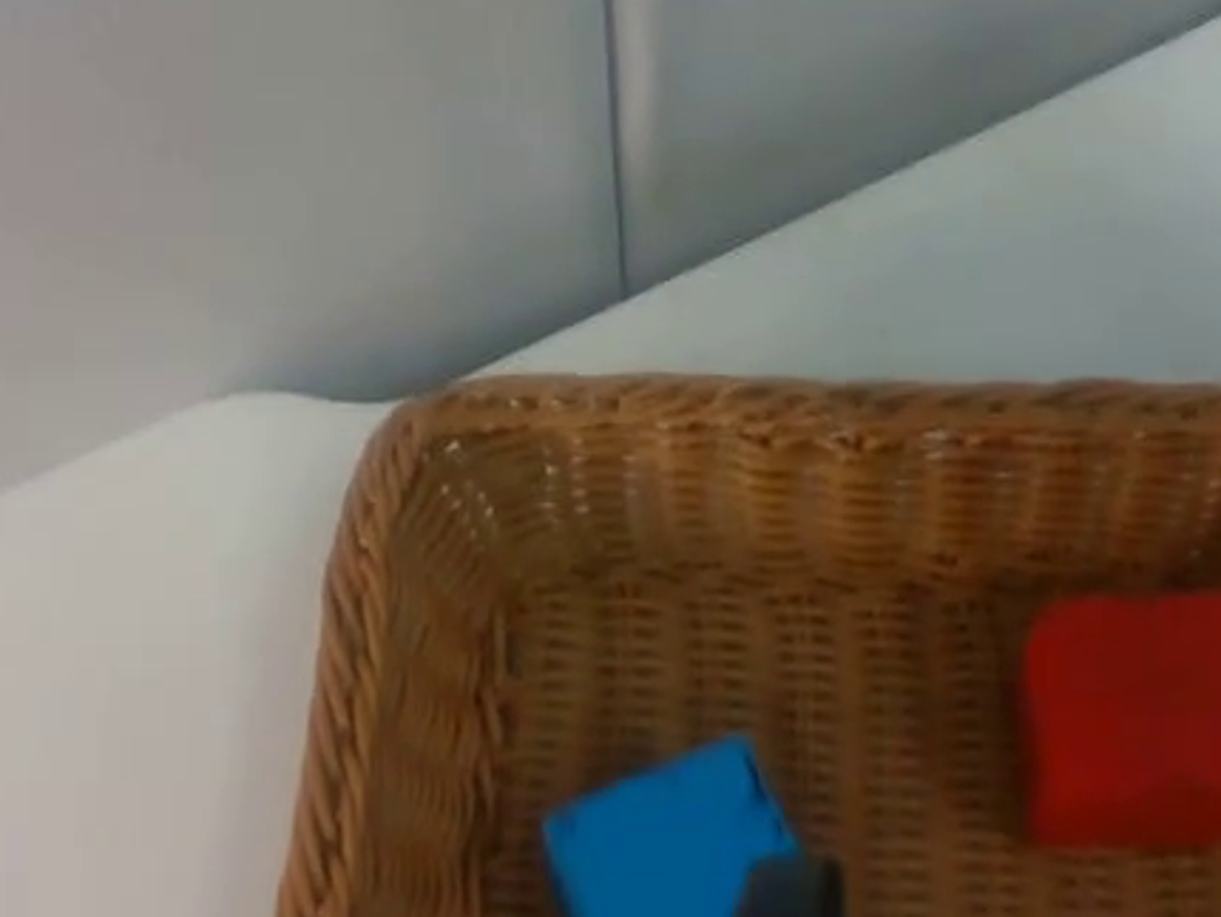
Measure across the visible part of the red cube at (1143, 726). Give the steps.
Real size: about 6.2 cm
Edges: (1138, 597), (1148, 844)
Apparent size = sqrt((1148 - 1138)^2 + (844 - 597)^2) = 247 px
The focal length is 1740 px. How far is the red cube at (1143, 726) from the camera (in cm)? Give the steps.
Depth = focal length * real size / apparent size = 1740 * 6.2 / 247 = 43.7 cm
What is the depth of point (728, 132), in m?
0.540
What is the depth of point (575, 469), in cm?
44.6
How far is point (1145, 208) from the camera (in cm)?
55.7
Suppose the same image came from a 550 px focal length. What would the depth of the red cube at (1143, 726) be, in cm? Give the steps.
Depth = focal length * real size / apparent size = 550 * 6.2 / 247 = 13.8 cm
